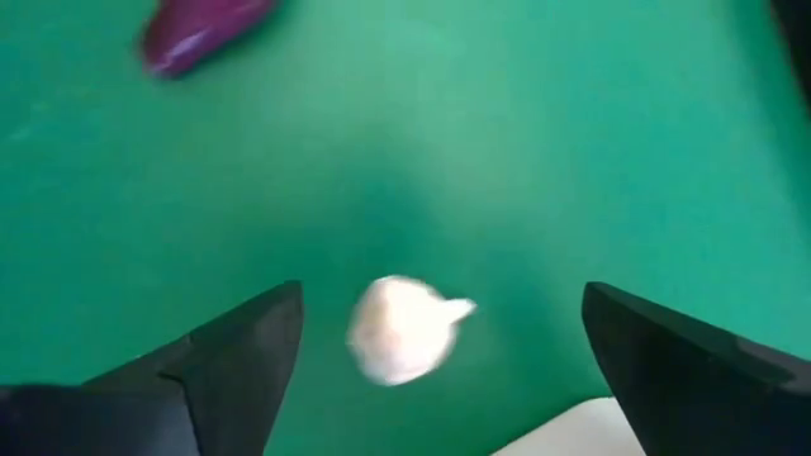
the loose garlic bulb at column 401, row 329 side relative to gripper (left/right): left
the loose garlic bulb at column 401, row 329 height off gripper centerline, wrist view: 1.3 cm down
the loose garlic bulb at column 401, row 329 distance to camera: 11.8 cm
